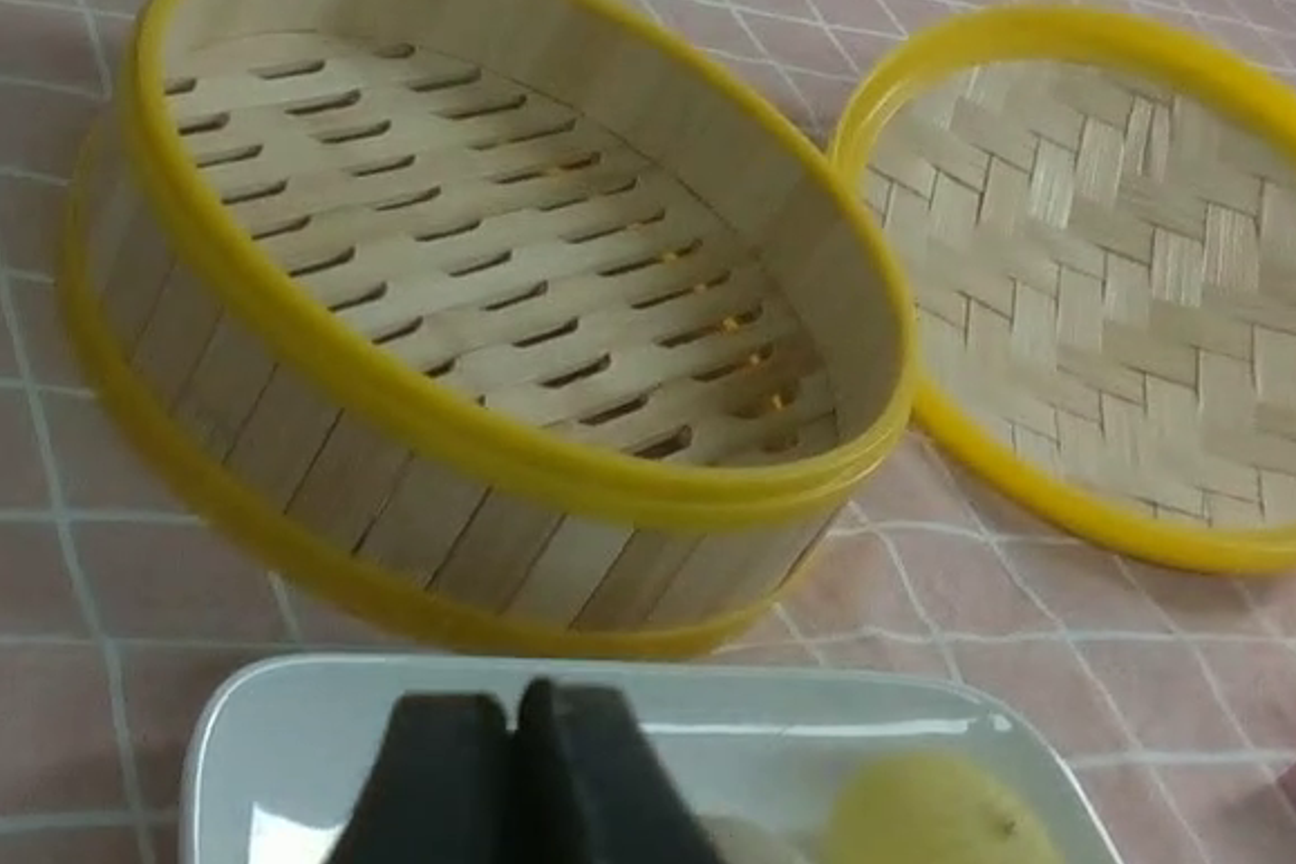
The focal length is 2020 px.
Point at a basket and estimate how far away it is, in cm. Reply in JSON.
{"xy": [482, 296], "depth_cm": 53.5}
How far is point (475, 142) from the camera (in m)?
0.597
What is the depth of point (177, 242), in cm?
46.1
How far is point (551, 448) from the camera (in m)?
0.439
